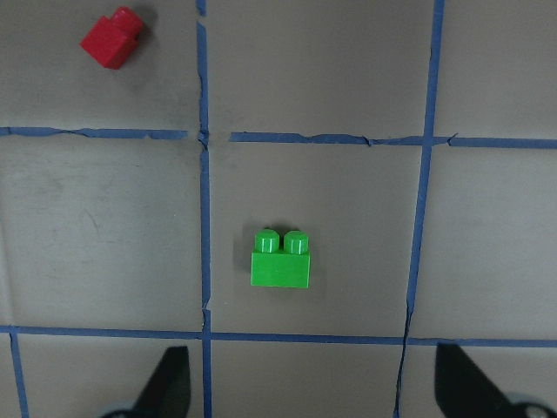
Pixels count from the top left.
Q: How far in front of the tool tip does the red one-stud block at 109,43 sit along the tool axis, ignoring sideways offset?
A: I'd say 9.6 in.
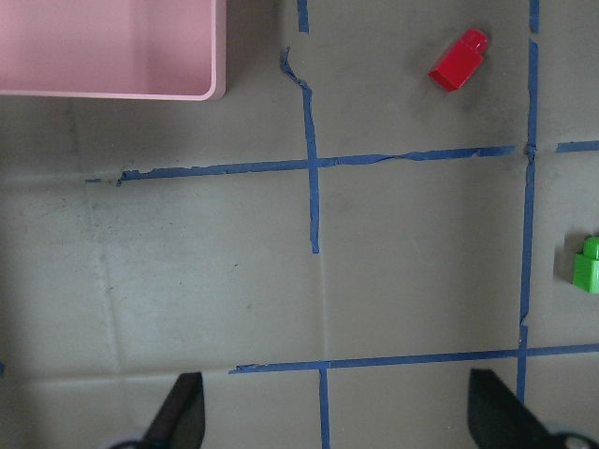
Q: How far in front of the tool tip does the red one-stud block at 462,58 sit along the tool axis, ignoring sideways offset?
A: I'd say 11.2 in.
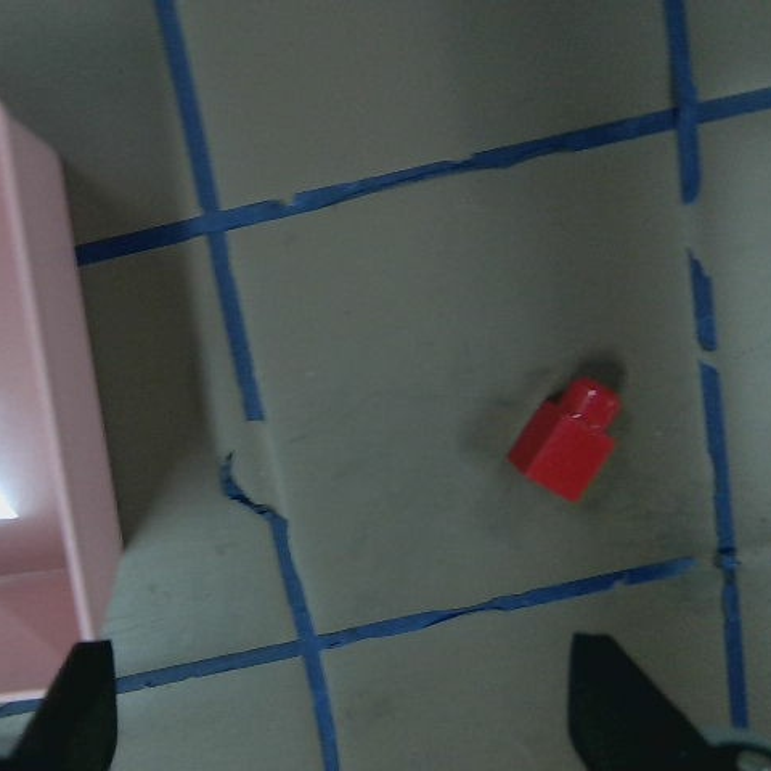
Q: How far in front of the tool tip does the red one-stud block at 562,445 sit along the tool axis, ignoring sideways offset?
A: I'd say 8.3 in.
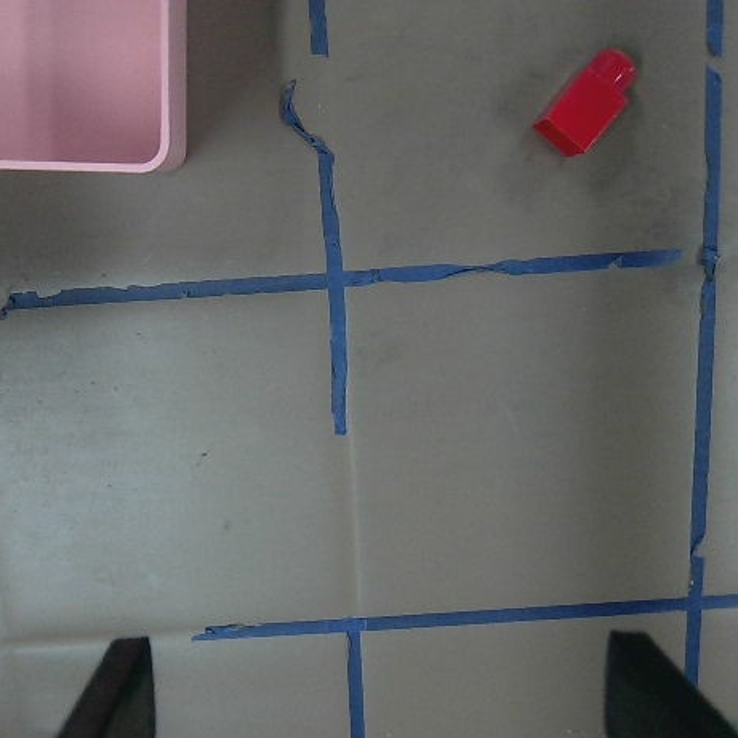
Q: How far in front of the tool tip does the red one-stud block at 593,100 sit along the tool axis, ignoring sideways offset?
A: I'd say 11.2 in.
